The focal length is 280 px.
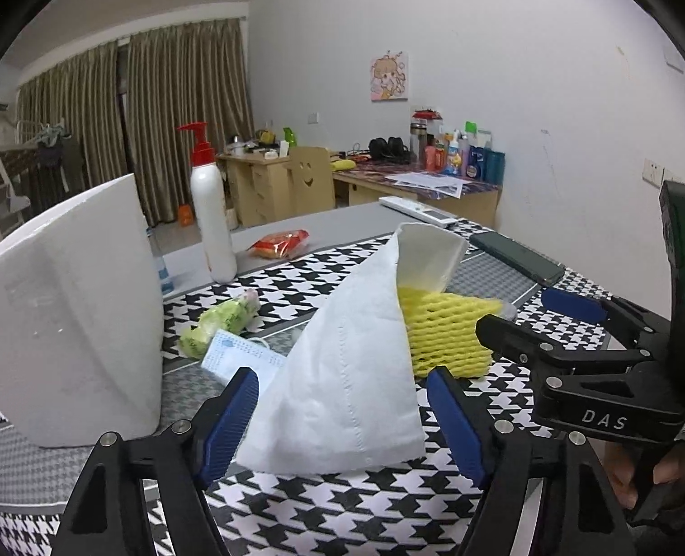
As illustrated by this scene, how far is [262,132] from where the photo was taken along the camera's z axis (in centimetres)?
262.9

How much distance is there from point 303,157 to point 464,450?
124.9 cm

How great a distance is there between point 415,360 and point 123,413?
0.701 ft

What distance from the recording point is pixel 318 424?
0.393 feet

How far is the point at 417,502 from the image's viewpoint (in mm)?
118

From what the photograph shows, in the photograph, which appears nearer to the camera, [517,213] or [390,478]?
[390,478]

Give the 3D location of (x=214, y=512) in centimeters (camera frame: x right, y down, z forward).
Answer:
(-7.6, 13.7, 10.7)

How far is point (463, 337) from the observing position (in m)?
0.19

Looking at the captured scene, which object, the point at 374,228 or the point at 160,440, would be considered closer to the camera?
the point at 160,440

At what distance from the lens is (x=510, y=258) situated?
362 millimetres

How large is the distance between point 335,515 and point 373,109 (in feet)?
5.98

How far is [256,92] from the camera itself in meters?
2.83

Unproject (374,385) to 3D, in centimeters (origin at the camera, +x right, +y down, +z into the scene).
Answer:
(1.4, 4.7, 11.6)

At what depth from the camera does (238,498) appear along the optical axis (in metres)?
0.12

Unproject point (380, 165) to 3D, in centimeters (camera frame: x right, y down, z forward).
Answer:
(17.3, -52.0, 119.7)

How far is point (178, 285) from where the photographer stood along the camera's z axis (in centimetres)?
32.7

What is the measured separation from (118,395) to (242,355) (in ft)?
0.31

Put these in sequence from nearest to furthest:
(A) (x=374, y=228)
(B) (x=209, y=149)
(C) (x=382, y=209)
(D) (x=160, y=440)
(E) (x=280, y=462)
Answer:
1. (D) (x=160, y=440)
2. (E) (x=280, y=462)
3. (B) (x=209, y=149)
4. (A) (x=374, y=228)
5. (C) (x=382, y=209)

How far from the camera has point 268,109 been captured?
2.68 meters

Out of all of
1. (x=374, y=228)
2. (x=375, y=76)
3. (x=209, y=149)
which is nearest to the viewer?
(x=209, y=149)

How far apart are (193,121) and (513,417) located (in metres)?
3.93

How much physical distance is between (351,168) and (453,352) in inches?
40.72

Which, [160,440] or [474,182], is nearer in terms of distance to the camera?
[160,440]
